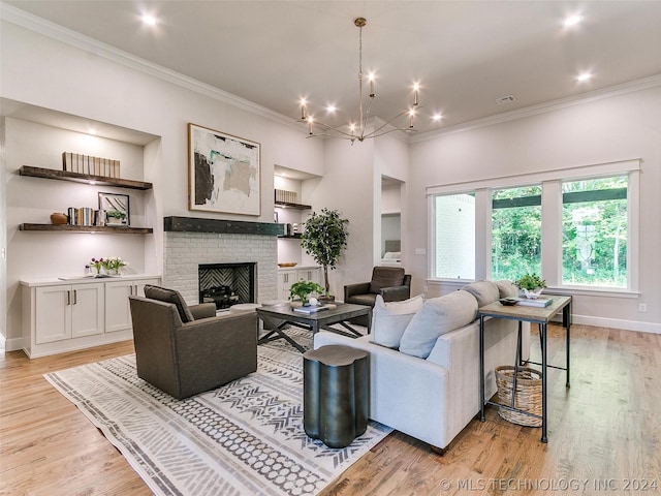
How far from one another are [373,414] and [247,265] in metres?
4.01

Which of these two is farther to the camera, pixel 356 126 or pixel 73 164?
pixel 356 126

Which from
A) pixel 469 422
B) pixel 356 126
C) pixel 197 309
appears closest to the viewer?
pixel 469 422

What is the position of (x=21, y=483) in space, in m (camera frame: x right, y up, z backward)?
(-1.62, -1.23, -1.74)

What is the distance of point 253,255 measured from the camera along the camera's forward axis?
18.7 ft

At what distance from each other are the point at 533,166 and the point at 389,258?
3.19 metres

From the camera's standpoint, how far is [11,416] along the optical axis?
7.99 feet

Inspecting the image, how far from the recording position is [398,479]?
1.76m

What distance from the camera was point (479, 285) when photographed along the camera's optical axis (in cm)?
268

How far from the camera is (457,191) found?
6445 millimetres

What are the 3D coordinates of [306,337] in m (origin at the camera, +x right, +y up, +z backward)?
(-0.32, -1.19, -4.43)

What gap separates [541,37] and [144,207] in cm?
557

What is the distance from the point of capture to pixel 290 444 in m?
2.04

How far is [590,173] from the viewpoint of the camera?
16.7ft

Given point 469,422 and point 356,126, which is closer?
point 469,422

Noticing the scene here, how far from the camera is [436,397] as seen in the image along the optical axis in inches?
75.5

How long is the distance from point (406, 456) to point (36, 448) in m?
2.25

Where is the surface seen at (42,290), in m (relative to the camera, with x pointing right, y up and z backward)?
(-3.16, -0.47, -3.66)

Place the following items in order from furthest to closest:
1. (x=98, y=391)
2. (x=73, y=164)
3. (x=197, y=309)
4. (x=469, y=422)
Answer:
1. (x=73, y=164)
2. (x=197, y=309)
3. (x=98, y=391)
4. (x=469, y=422)

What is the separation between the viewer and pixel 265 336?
4113 mm

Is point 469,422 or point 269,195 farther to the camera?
point 269,195

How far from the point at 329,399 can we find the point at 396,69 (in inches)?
164

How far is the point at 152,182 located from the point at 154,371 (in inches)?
117
